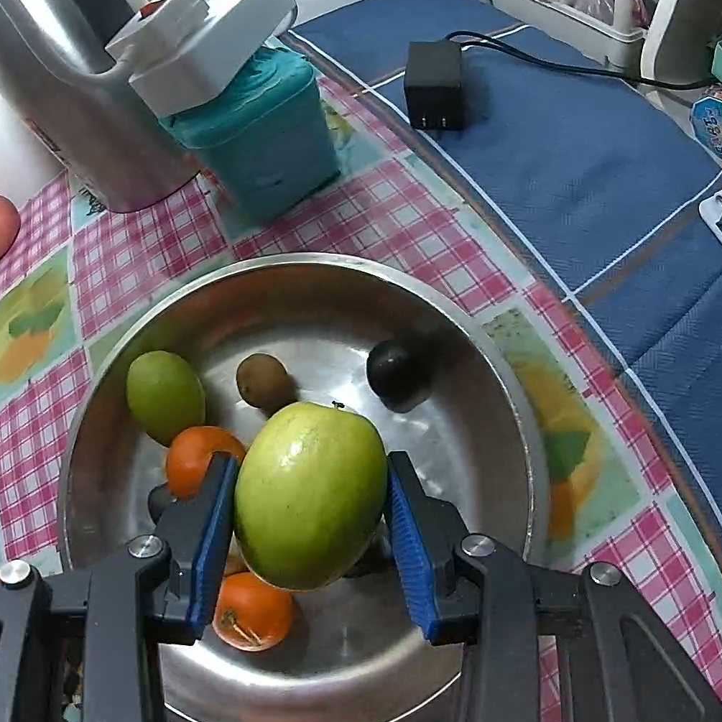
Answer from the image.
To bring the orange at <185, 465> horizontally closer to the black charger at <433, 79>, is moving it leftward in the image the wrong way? yes
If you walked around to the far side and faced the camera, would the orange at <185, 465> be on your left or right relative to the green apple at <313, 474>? right
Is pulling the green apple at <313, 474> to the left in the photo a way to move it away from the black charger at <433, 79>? yes
